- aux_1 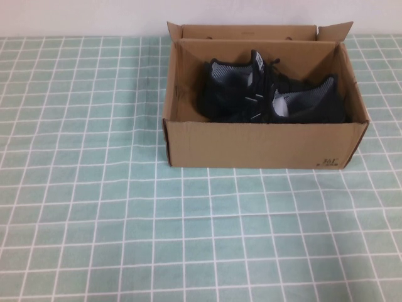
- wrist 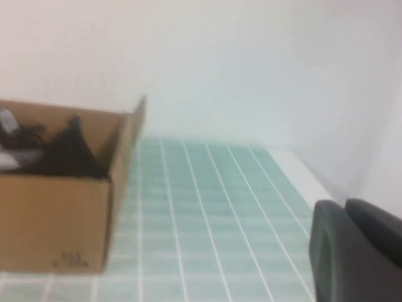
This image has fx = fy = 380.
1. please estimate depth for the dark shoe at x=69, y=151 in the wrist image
15.9 inches
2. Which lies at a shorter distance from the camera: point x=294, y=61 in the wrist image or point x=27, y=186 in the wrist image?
Point x=27, y=186 in the wrist image
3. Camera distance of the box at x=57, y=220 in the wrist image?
14.6 inches
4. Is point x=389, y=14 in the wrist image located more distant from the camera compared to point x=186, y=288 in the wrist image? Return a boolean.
True
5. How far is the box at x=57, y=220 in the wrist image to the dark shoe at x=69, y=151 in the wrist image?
2.9 inches
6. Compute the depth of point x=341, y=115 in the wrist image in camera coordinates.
28.9 inches
